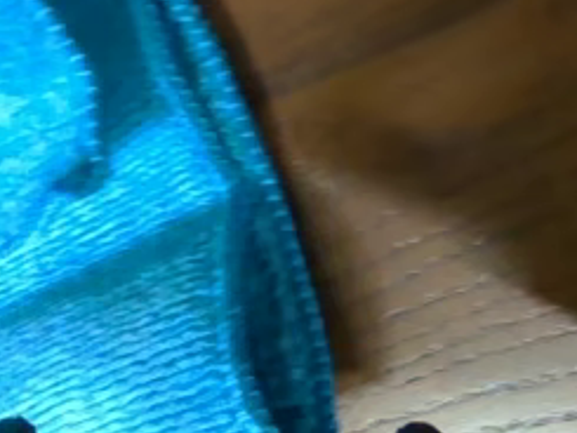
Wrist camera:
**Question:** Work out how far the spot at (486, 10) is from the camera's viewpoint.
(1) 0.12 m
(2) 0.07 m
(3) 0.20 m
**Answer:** 1

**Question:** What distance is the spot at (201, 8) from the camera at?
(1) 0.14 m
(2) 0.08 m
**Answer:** 1

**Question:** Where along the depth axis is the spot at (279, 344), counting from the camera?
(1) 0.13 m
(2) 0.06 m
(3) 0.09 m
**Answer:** 1

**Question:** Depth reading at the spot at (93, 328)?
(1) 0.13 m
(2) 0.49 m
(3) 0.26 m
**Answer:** 1

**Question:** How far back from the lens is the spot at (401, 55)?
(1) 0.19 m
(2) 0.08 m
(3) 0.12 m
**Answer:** 3

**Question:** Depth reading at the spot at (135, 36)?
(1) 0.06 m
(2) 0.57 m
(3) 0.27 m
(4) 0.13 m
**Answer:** 4

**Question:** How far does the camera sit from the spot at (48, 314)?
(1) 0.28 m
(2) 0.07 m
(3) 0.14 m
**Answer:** 3

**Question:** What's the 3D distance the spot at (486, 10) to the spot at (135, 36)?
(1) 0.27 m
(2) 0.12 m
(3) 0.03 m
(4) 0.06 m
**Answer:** 4

